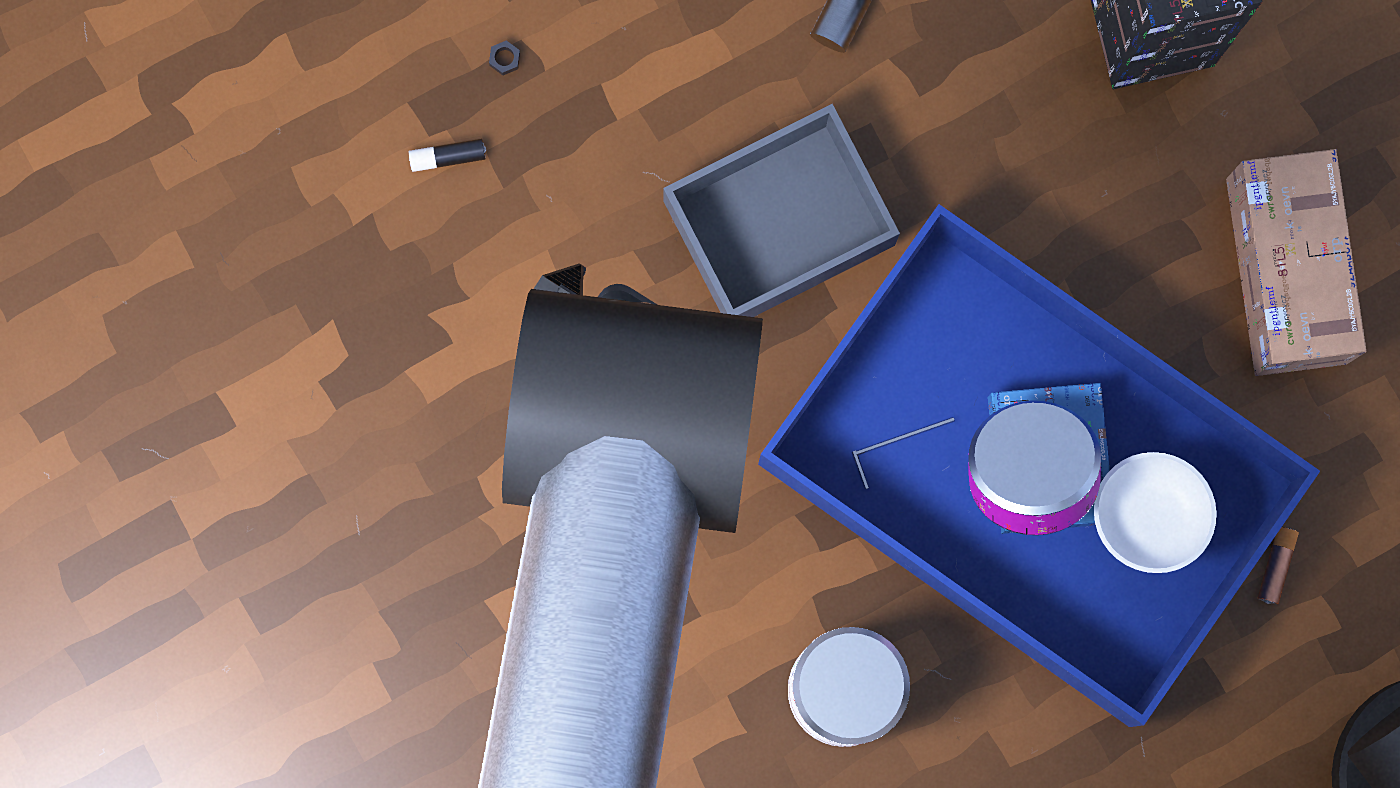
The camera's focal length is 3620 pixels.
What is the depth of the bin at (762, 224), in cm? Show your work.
True span ≈ 13.0 cm
Endpoints: (694, 259), (867, 172)
Span in pixels = sqrt((867 - 694)^2 + (259 - 172)^2) = 194 px
Distance = focal length * true span / span in pixels = 3620 * 13.0 / 194 = 242.6 cm
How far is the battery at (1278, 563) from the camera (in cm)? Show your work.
True span ≈ 5.2 cm
Endpoints: (1267, 603), (1288, 528)
Span in pixels = sqrt((1288 - 1267)^2 + (603 - 528)^2) = 78 px
Distance = focal length * true span / span in pixels = 3620 * 5.2 / 78 = 241.3 cm
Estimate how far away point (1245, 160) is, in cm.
235.7
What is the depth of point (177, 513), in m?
2.399
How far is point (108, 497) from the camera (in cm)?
240.0
